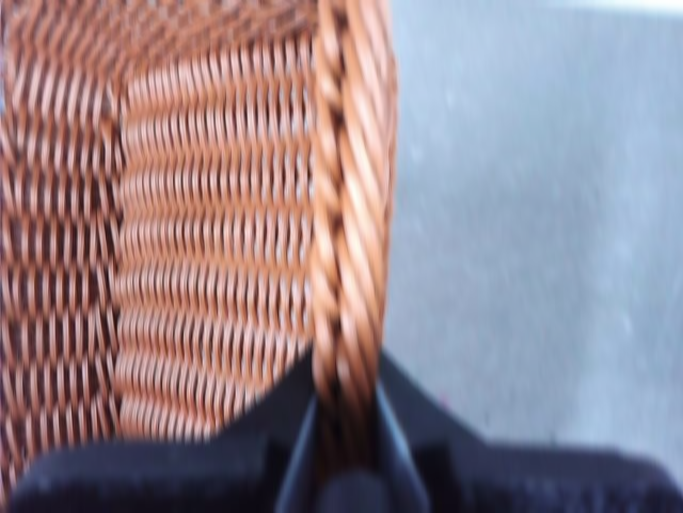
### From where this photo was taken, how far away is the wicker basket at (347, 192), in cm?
It's roughly 9.3 centimetres from the lens.

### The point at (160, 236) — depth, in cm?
Close to 21.1 centimetres.

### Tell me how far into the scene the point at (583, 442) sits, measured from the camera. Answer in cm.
Looks like 38.7 centimetres.

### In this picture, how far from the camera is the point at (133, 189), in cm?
Looks like 22.3 centimetres.

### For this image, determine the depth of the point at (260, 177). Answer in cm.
I'd estimate 18.3 centimetres.

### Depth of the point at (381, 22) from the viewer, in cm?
Maybe 9.6 centimetres.

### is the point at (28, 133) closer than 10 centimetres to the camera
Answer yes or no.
No.

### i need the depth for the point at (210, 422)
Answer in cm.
The camera is 19.3 centimetres from the point at (210, 422).

